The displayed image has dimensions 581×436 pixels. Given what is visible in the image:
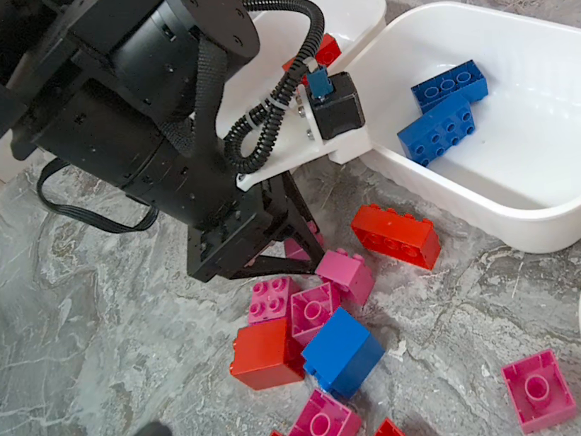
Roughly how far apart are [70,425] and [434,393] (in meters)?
0.292

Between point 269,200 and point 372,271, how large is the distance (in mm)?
106

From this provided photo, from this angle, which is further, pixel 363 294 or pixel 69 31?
pixel 363 294

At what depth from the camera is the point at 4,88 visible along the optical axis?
242mm

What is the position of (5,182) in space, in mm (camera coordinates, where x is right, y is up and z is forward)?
(-394, 54, 798)

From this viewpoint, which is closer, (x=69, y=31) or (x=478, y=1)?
(x=69, y=31)

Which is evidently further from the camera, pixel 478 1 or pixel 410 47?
pixel 478 1

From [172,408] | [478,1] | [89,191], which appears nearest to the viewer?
[172,408]

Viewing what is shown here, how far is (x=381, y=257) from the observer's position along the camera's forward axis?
14.72 inches

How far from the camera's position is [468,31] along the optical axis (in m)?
0.401

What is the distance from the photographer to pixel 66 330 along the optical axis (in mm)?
502

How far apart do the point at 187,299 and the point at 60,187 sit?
291 millimetres

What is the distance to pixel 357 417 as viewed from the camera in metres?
0.301

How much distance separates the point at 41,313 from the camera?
1.748 ft

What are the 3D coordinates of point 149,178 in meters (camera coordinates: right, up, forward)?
(-0.075, 0.022, 0.295)

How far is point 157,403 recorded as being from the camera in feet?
1.327

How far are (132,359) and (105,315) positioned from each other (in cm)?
6.4

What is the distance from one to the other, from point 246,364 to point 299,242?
8.3 cm

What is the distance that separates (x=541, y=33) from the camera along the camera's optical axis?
339 millimetres

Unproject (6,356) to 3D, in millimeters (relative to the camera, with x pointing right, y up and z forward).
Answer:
(-248, -115, 520)

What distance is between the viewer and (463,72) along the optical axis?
41.1 cm

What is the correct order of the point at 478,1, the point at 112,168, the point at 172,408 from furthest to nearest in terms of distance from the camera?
the point at 478,1 > the point at 172,408 > the point at 112,168

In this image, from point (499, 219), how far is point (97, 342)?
36.2 centimetres
